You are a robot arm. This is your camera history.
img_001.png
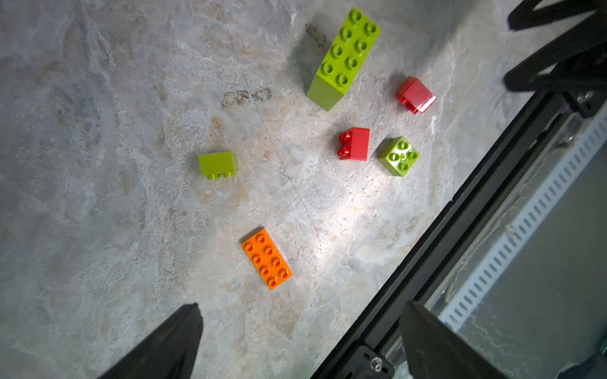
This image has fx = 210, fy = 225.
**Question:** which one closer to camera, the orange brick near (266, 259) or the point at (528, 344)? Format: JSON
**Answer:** {"result": "orange brick near (266, 259)"}

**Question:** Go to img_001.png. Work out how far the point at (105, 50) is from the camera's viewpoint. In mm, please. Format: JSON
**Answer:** {"result_mm": 211}

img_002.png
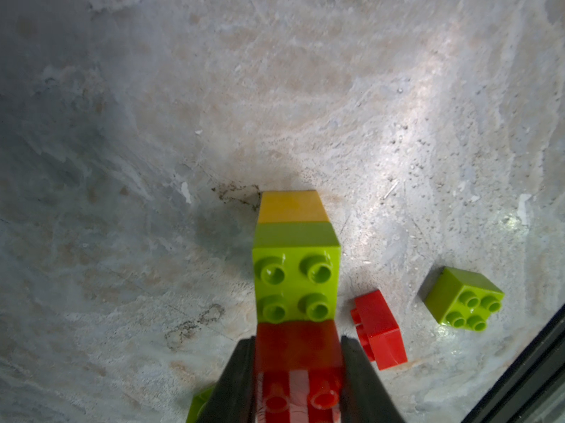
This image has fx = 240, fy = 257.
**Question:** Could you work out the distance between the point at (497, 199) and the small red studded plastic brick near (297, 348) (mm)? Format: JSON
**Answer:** {"result_mm": 148}

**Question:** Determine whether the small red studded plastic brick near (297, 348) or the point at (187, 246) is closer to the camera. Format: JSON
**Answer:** {"result": "small red studded plastic brick near (297, 348)"}

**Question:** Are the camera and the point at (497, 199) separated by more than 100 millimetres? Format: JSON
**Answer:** {"result": true}

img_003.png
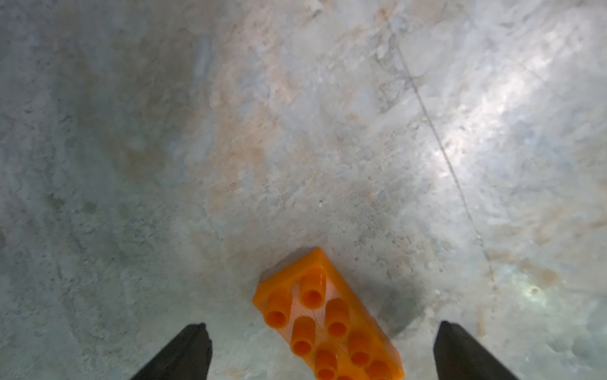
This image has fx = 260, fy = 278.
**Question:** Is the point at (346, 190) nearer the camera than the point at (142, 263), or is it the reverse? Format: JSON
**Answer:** {"result": "point at (346, 190)"}

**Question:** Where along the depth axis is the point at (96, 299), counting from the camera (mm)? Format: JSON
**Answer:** {"result_mm": 123}

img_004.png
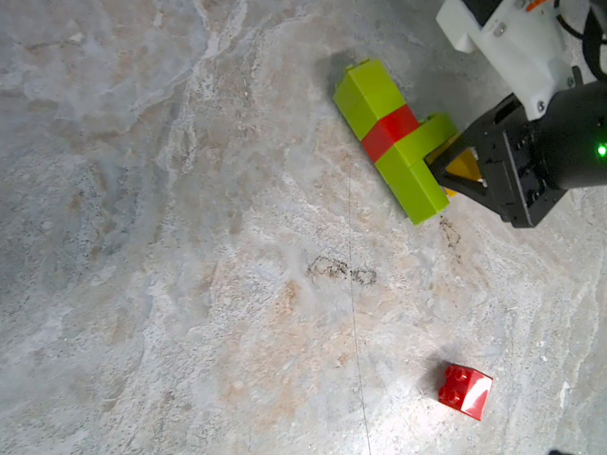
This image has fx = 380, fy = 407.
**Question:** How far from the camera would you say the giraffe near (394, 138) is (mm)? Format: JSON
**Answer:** {"result_mm": 284}

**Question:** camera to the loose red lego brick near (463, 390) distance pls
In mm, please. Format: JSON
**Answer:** {"result_mm": 263}

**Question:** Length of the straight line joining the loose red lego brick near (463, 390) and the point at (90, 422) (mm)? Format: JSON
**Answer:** {"result_mm": 251}

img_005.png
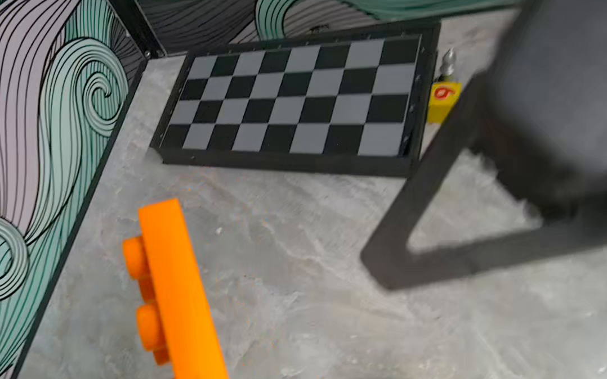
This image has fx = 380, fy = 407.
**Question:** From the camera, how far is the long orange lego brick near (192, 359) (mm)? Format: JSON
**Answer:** {"result_mm": 67}

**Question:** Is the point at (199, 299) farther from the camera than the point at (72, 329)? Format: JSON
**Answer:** {"result": false}

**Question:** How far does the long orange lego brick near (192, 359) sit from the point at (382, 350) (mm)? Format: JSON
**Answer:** {"result_mm": 352}

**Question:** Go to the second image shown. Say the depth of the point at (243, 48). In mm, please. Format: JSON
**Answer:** {"result_mm": 108}

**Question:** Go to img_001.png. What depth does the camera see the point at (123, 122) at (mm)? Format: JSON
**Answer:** {"result_mm": 220}

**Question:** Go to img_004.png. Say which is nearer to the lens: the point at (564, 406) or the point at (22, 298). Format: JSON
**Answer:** {"result": "point at (22, 298)"}

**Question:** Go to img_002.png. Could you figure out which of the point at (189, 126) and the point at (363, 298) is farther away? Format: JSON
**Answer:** {"result": "point at (363, 298)"}

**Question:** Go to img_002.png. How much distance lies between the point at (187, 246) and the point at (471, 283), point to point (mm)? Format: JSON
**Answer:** {"result_mm": 180}

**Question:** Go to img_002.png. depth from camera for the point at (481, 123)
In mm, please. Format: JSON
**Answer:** {"result_mm": 121}

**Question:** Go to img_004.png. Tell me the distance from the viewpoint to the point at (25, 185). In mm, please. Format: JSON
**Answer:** {"result_mm": 270}

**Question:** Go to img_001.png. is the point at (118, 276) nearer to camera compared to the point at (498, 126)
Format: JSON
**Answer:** {"result": true}

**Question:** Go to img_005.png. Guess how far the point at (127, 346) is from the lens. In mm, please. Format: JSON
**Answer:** {"result_mm": 436}

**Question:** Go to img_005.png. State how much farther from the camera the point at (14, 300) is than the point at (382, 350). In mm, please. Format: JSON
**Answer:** {"result_mm": 89}

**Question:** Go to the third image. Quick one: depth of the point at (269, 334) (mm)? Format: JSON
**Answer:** {"result_mm": 120}

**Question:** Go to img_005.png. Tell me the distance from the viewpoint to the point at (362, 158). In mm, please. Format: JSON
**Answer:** {"result_mm": 458}

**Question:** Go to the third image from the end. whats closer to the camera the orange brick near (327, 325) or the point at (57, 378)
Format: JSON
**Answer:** {"result": "orange brick near (327, 325)"}

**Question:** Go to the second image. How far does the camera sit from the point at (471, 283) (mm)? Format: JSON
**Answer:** {"result_mm": 144}

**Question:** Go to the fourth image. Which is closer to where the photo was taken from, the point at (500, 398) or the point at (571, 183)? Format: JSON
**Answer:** {"result": "point at (571, 183)"}

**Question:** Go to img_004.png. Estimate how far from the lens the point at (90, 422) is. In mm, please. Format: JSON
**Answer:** {"result_mm": 250}

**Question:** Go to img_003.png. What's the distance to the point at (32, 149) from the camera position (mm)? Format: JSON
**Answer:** {"result_mm": 100}

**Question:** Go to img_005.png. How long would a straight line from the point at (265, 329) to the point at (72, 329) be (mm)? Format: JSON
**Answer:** {"result_mm": 287}

